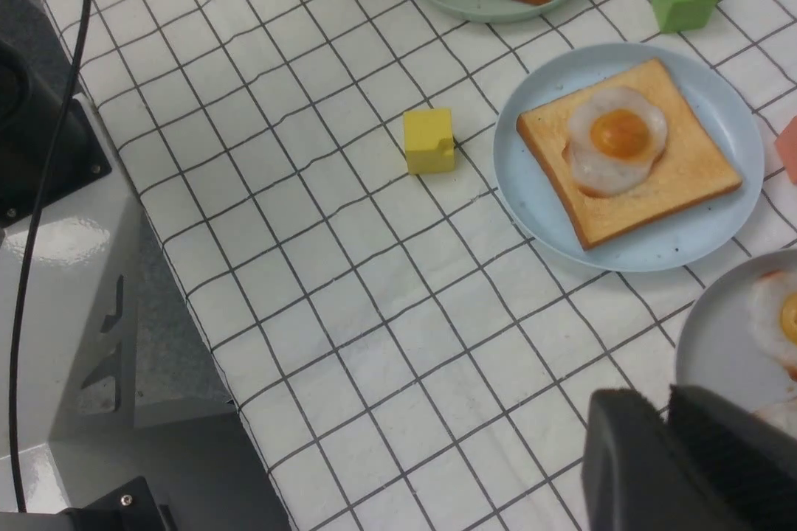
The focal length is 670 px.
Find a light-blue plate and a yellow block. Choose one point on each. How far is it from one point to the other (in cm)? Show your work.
Light-blue plate: pixel (666, 244), depth ~ 47.1 cm
Yellow block: pixel (426, 124), depth ~ 49.0 cm
Difference across the image ~ 18.9 cm
Depth difference = 49.0 - 47.1 = 1.9 cm
Distance = sqrt(difference across the image**2 + depth difference**2) = sqrt(18.9**2 + 1.9**2) = 19.0 cm
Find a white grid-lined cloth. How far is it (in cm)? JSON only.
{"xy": [417, 341], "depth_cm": 46.7}
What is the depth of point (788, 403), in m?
0.420
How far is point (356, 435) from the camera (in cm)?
44.9
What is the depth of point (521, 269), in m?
0.477
